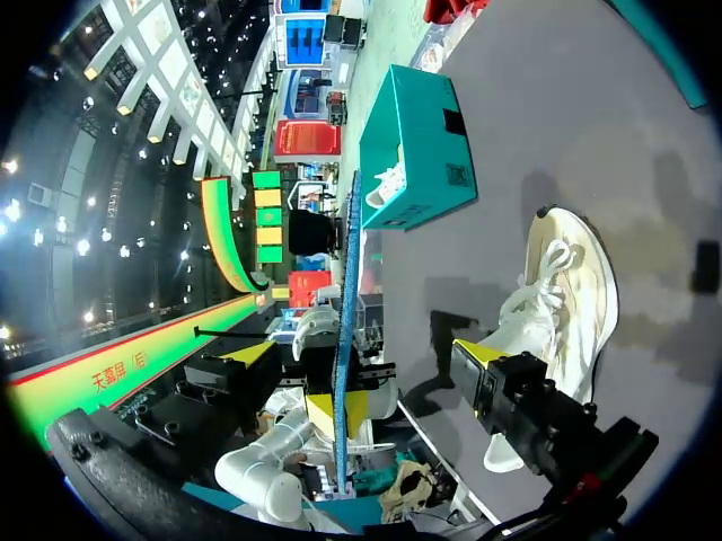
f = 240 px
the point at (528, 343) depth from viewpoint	0.154m
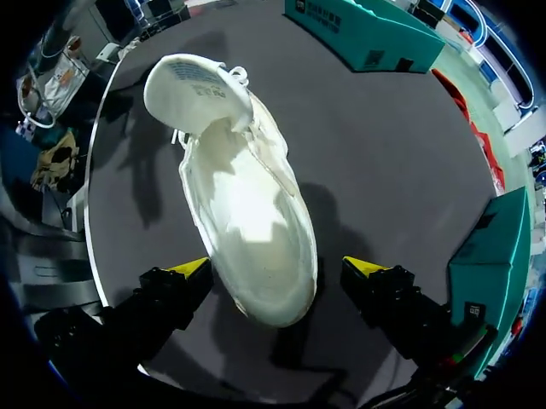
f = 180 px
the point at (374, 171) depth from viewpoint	0.224m
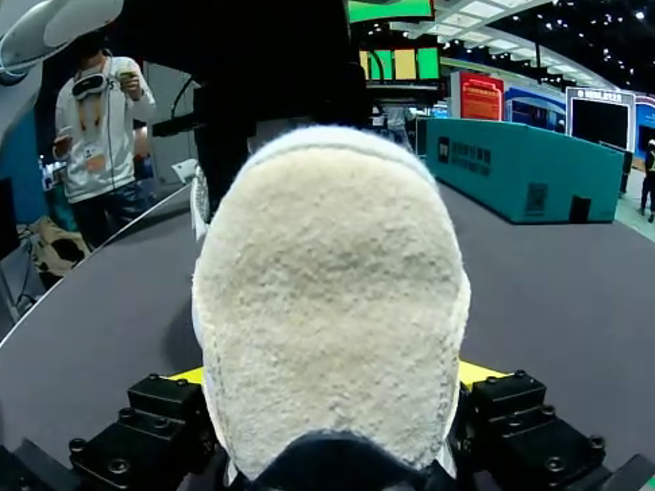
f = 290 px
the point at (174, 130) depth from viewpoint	0.119m
